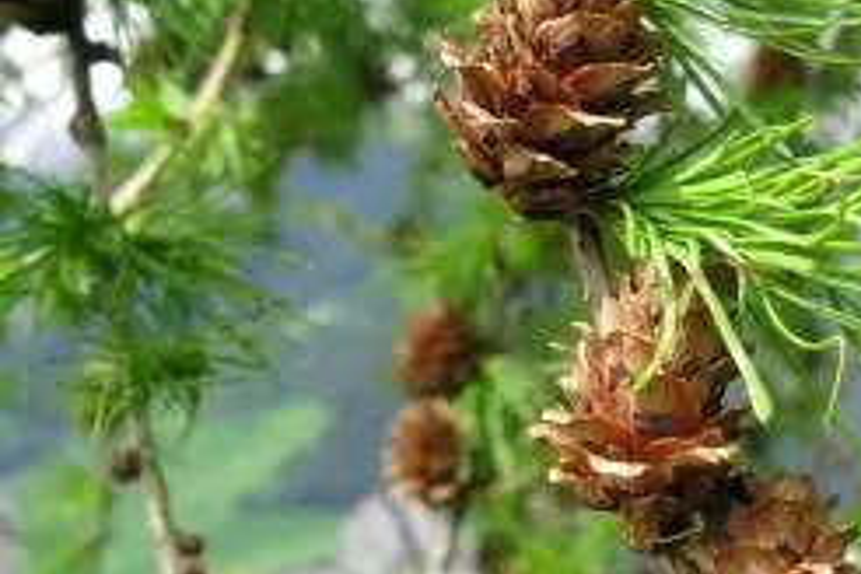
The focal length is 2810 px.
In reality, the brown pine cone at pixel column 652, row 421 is 23 millimeters wide.
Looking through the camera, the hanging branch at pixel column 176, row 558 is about 436 millimeters away.
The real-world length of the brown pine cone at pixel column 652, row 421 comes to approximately 32 millimeters.
